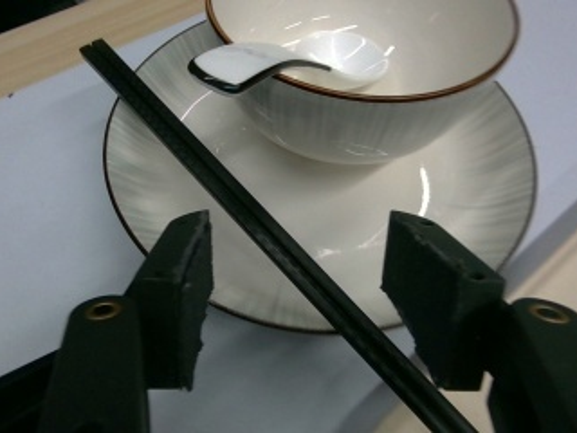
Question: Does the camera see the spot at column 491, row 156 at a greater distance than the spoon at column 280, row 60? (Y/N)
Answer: Y.

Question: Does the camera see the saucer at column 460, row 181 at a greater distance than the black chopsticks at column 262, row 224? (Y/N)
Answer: Y.

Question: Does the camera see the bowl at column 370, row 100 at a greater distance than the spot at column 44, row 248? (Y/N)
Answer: N.

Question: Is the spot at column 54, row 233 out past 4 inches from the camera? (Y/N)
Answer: Y.

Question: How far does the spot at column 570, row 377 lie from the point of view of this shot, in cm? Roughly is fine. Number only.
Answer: 6

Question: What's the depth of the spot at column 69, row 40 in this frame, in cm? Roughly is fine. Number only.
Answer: 27

